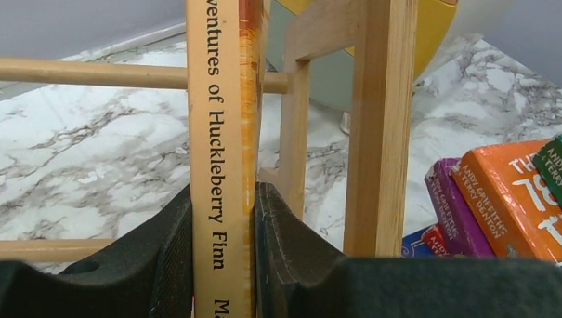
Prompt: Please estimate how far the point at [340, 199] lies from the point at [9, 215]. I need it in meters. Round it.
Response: 0.28 m.

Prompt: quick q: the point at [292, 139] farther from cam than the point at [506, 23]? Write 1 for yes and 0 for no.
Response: 0

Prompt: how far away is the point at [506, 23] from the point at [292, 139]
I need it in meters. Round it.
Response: 0.54 m.

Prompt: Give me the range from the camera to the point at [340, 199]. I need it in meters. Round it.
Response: 0.39 m.

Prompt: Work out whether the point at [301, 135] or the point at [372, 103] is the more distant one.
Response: The point at [301, 135].

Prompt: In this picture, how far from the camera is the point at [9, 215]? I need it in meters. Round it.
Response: 0.30 m.

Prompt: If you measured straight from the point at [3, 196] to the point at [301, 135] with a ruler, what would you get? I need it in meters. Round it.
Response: 0.25 m.

